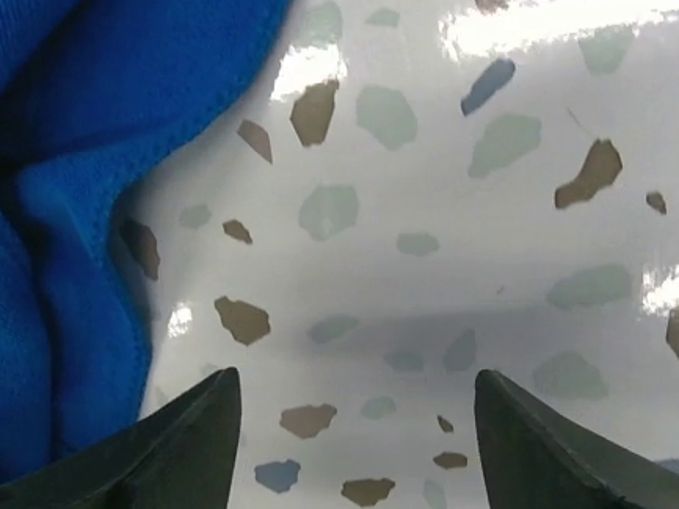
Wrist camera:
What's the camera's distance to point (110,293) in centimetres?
20.0 centimetres

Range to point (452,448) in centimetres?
18.3 centimetres

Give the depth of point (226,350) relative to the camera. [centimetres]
20.1 centimetres

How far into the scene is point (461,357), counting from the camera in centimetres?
17.5 centimetres

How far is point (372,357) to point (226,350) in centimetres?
5.0 centimetres

